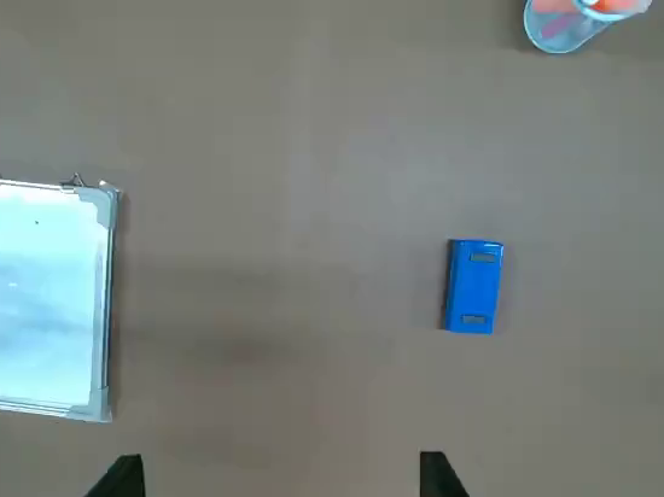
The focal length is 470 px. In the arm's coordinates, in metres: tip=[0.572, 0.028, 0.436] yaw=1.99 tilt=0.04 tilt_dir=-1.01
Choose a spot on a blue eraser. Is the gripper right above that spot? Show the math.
Blue eraser: at (475, 285)
Where the gripper would land: (321, 293)
Gap right in the image ≈ 0.178 m
Gap up in the image ≈ 0.014 m
Image right, in the arm's axes = (cos(yaw), sin(yaw)) = (cos(1.99), sin(1.99)) = (-0.407, 0.913)
Image up, in the arm's axes = (-sin(yaw), cos(yaw)) = (-0.913, -0.407)
Move = gap right × image right + gap up × image up = 0.178 × (-0.407, 0.913) + 0.014 × (-0.913, -0.407) = (-0.085, 0.157) m
New position = tip + move = (0.572, 0.028) + (-0.085, 0.157) = (0.487, 0.185) m
Length of the move = √((-0.085)² + 0.157²) = 0.179 m
Lined up (within 0.02 m)? 0.179 ≥ 0.02, so no
